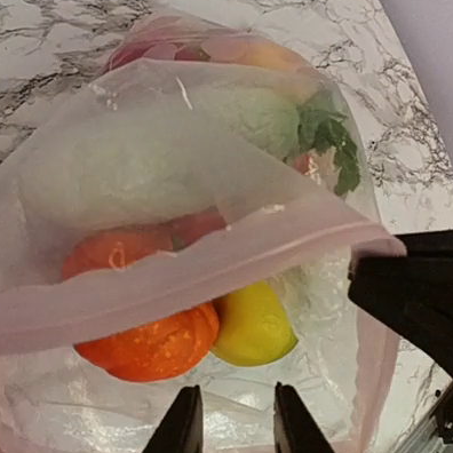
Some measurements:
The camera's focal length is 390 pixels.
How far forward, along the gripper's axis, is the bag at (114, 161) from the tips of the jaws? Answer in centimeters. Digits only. 8
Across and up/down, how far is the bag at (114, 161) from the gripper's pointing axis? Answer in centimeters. left 5, up 4
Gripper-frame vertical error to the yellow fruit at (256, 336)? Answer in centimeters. down 5
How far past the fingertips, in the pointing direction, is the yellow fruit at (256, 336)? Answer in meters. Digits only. 0.08
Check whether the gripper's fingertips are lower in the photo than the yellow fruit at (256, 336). yes
